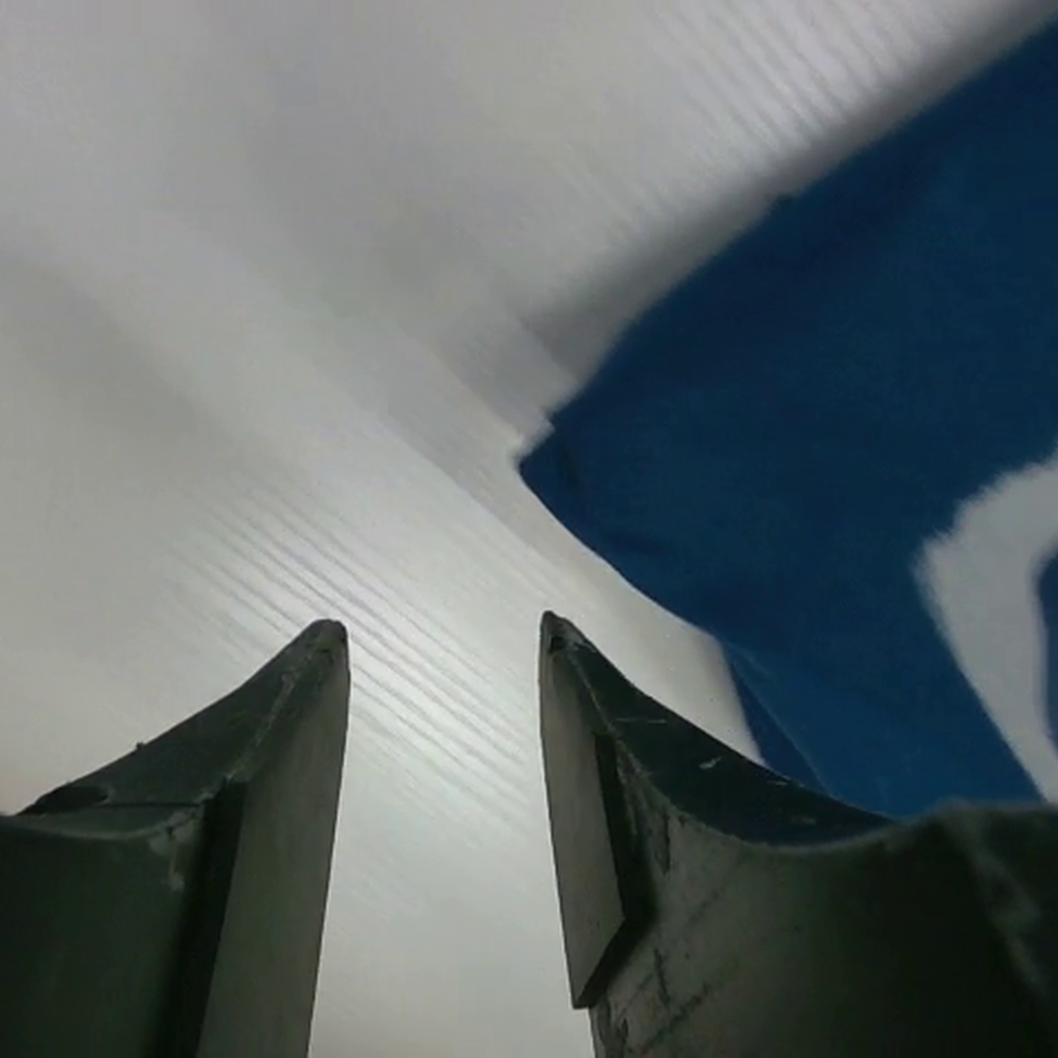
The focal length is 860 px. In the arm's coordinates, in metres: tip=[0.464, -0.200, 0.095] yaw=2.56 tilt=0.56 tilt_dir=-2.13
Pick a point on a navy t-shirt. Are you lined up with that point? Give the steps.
Navy t-shirt: pixel (865, 486)
Where the gripper would land: (448, 518)
Gap right in the image: about 0.102 m
Gap up in the image: about 0.008 m
Image right, in the arm's axes = (cos(yaw), sin(yaw)) = (cos(2.56), sin(2.56)) = (-0.836, 0.549)
Image up, in the arm's axes = (-sin(yaw), cos(yaw)) = (-0.549, -0.836)
Move = gap right * image right + gap up * image up = 0.102 * (-0.836, 0.549) + 0.008 * (-0.549, -0.836) = (-0.090, 0.049) m
Goal = tip + move = (0.464, -0.200) + (-0.090, 0.049) = (0.374, -0.151) m
Length of the move = sqrt((-0.090)^2 + 0.049^2) = 0.102 m
Lined up (within 0.02 m)? 0.102 >= 0.02, so no
